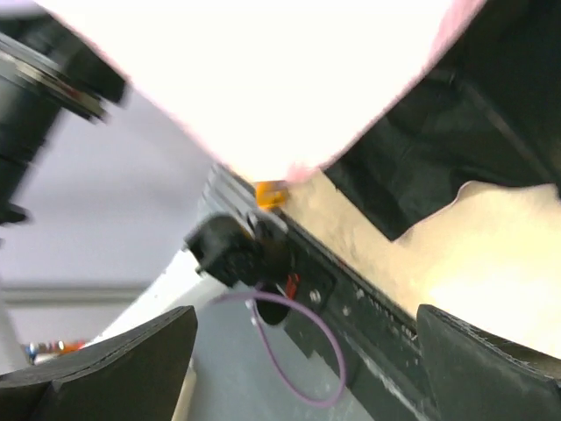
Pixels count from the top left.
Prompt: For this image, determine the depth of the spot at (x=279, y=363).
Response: About 55.4 cm.

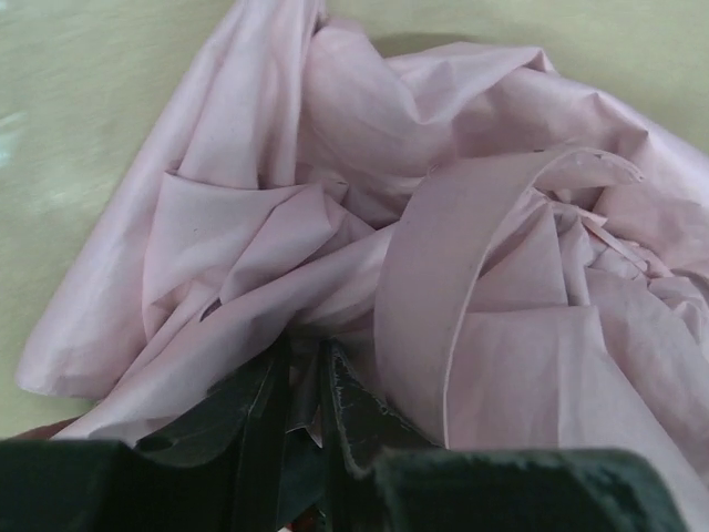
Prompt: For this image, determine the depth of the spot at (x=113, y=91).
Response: About 11.1 cm.

